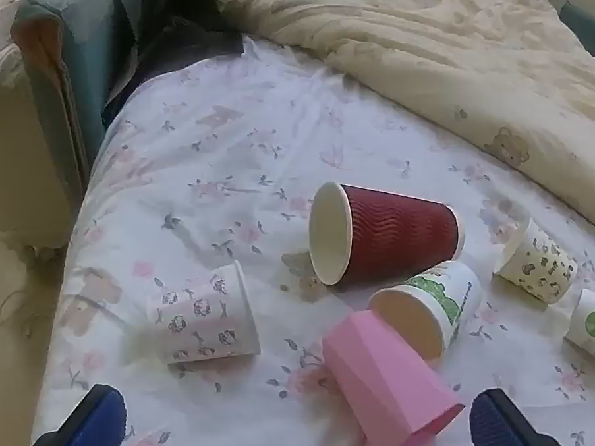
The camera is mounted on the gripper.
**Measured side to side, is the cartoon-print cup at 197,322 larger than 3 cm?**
Yes.

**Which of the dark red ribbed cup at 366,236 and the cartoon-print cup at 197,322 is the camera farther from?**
The dark red ribbed cup.

